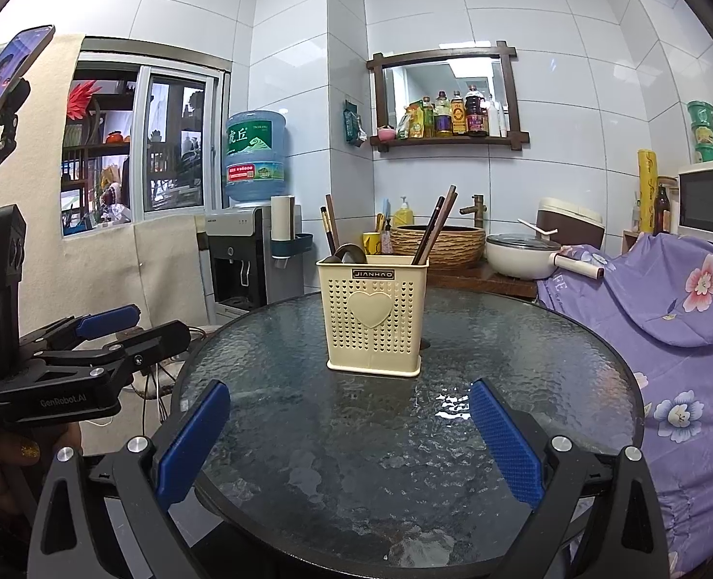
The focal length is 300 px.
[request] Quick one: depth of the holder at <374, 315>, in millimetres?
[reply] Looks like 385 mm.
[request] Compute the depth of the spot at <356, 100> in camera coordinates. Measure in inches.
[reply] Roughly 49.1 in.
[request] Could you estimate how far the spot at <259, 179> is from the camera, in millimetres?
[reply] I'd estimate 1083 mm.
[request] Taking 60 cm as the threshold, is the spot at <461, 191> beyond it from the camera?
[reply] Yes.
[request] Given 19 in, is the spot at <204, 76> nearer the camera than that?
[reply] No.
